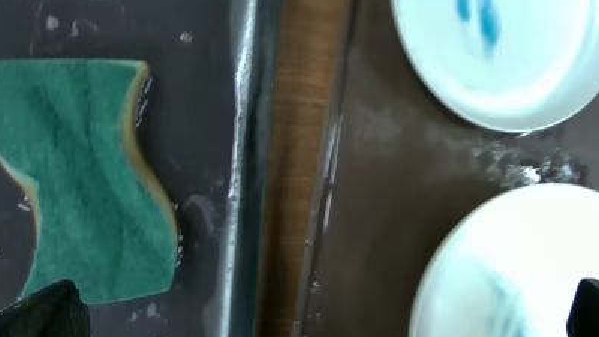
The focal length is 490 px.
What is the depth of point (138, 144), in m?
0.250
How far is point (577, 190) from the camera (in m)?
0.316
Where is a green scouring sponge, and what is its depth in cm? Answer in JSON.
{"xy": [60, 104], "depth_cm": 22.5}
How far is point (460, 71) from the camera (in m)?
0.320
